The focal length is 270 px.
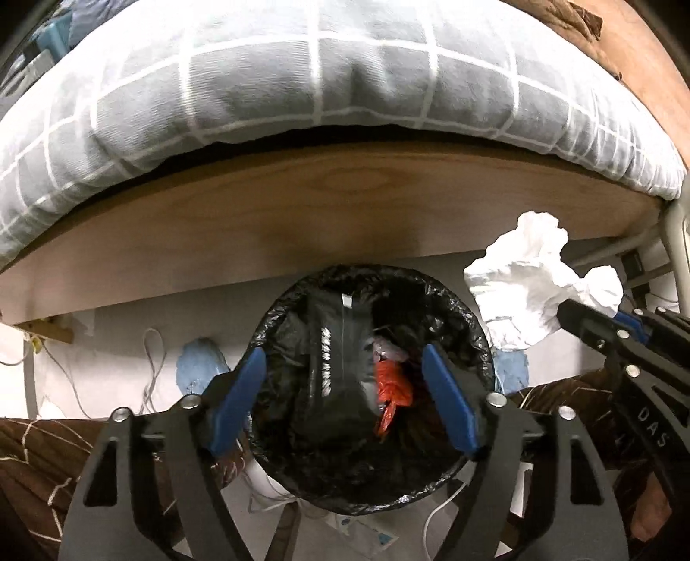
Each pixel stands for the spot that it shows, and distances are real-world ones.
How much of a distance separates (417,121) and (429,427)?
357mm

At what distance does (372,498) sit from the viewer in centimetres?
21.1

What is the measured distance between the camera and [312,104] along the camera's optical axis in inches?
3.29

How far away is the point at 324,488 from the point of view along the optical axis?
21.5 centimetres

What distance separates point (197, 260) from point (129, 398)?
0.53 meters

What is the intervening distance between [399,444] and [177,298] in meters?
0.52

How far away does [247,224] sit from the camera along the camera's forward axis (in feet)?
0.60

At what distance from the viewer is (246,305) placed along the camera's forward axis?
51.3 cm

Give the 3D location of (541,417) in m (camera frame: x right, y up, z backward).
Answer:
(0.069, -0.046, -0.064)

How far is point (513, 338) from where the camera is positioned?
0.13m

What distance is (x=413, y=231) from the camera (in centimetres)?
23.9

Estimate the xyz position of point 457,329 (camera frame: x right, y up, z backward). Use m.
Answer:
(0.133, -0.054, -0.285)

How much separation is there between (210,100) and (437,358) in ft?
0.44

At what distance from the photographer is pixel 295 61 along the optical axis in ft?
0.23

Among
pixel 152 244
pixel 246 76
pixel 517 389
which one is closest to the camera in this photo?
pixel 246 76

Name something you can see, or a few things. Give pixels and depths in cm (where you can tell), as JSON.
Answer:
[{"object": "black snack packet", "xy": [337, 367]}, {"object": "black-lined trash bin", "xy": [469, 319], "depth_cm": 27.2}, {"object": "orange scrap", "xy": [390, 388], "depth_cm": 42.1}]

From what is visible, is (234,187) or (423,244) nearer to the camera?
(234,187)
